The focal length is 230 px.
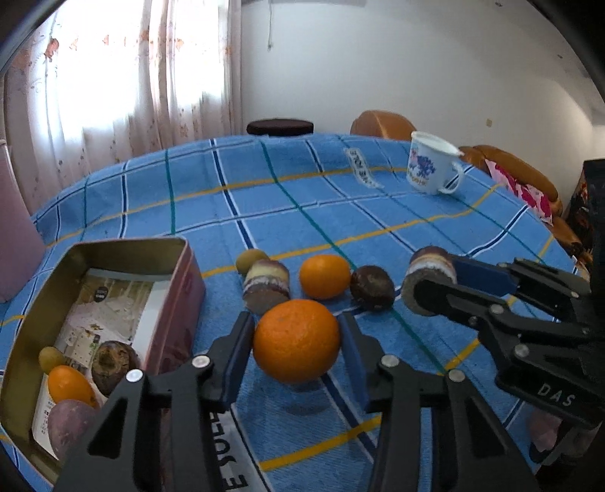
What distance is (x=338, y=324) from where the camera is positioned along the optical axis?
0.114m

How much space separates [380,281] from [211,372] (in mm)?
133

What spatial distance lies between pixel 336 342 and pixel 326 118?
98.07 inches

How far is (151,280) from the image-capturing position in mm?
180

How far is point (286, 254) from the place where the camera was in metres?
0.217

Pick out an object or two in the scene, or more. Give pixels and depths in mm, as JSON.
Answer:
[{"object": "small yellow-green fruit", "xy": [252, 258], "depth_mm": 177}, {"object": "dark round fruit", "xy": [371, 288], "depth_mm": 158}, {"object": "open pink tin", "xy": [174, 288], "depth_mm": 124}]

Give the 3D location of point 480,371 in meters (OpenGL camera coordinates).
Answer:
(0.144, -0.087, -0.121)

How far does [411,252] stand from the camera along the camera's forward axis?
22.4cm

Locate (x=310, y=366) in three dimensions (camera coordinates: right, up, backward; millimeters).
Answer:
(7, -49, -99)

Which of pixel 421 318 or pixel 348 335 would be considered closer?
pixel 348 335

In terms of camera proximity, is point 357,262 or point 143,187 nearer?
point 357,262

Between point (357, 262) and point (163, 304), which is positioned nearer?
point (163, 304)

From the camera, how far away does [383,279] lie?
6.55 inches

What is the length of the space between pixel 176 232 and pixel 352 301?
7.91 inches

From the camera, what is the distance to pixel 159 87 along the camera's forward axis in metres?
0.895

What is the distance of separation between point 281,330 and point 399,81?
8.677 feet

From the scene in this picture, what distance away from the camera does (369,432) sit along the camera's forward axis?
4.01 inches

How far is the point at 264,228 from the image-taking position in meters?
0.247
